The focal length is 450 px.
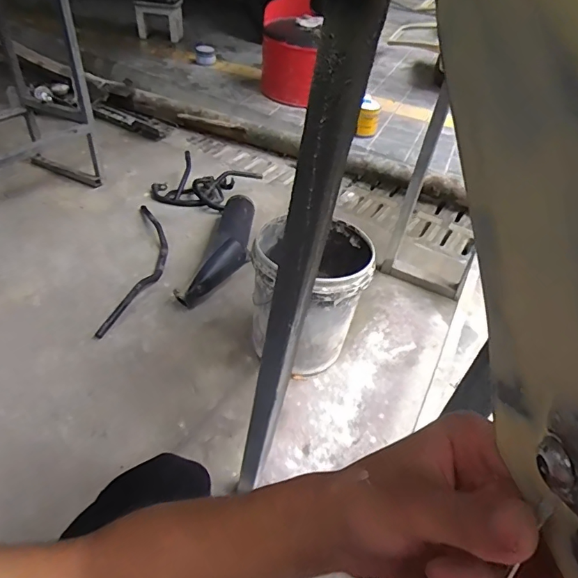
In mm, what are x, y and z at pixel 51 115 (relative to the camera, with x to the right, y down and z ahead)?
(-1025, -749, 1926)

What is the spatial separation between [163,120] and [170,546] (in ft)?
8.01

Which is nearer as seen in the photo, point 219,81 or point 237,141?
point 237,141

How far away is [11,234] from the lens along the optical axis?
164.2cm

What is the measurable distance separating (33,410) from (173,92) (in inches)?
84.65

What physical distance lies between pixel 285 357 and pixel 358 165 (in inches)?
64.93

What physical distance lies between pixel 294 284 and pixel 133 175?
5.494ft

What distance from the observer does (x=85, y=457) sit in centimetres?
100.0

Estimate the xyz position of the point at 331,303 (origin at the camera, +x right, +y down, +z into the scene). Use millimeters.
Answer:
(100, 35, 1059)

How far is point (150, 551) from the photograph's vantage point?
307 millimetres

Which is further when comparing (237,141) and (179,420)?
(237,141)

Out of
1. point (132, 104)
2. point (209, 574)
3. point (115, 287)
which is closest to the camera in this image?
point (209, 574)

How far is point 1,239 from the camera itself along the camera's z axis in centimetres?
158.7

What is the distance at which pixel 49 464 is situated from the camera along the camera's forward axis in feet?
3.16

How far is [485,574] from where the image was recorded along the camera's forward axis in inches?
6.33

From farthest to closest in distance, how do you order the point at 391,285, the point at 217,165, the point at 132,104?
1. the point at 132,104
2. the point at 217,165
3. the point at 391,285

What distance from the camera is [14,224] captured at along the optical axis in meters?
1.71

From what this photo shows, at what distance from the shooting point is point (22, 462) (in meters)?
0.95

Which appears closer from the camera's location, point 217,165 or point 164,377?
point 164,377

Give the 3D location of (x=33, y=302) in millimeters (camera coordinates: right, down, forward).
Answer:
(-780, 41, 1362)

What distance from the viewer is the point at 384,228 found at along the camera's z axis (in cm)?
189.3

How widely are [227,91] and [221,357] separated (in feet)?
6.10

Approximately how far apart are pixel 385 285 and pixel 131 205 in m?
1.07
